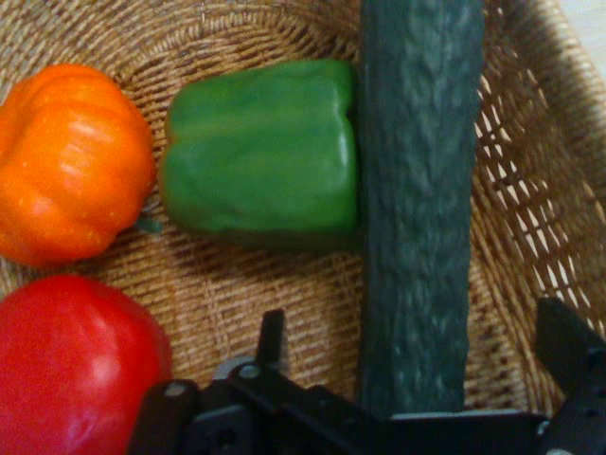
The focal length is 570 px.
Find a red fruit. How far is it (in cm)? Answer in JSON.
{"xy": [76, 370], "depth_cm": 18.7}
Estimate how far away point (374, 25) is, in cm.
17.6
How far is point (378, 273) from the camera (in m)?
0.181
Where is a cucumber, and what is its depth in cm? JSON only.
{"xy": [417, 189], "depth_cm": 17.2}
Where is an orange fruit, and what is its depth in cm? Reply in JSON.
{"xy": [66, 162], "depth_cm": 20.2}
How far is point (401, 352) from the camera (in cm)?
17.7
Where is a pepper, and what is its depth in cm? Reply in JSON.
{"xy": [259, 153], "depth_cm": 19.5}
